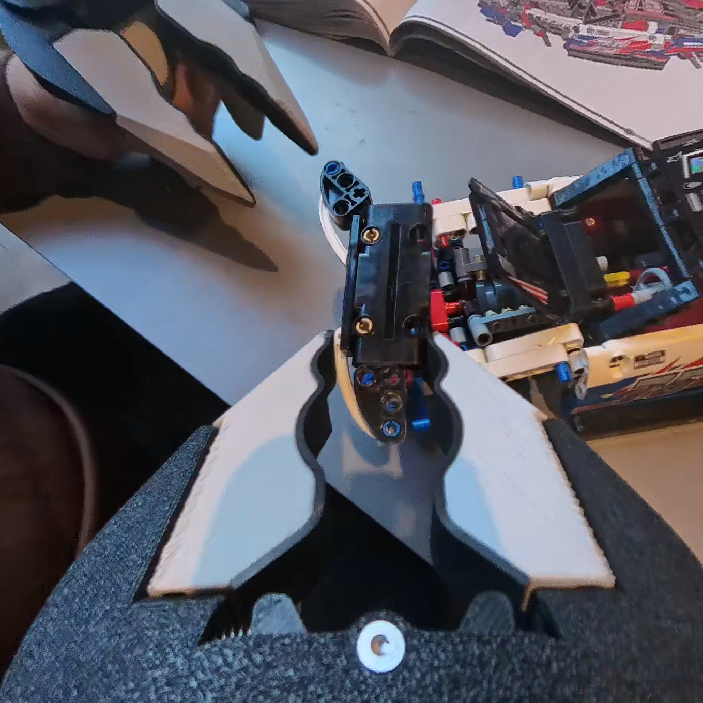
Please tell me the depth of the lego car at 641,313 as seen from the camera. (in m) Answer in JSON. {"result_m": 0.152}
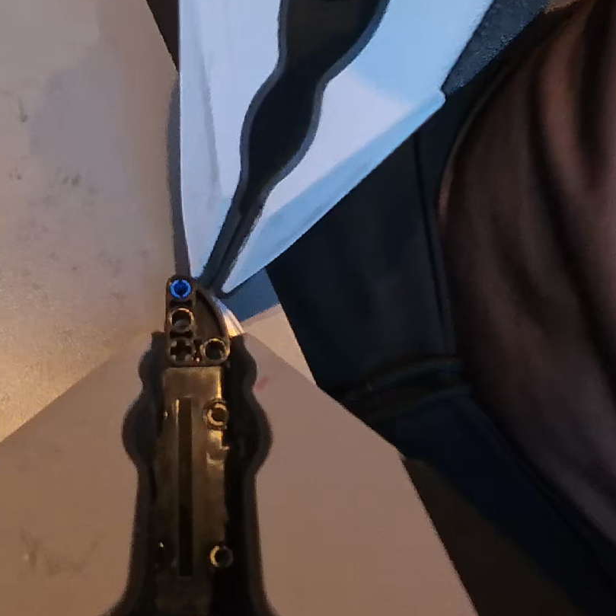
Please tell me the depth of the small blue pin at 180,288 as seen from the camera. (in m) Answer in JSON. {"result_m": 0.151}
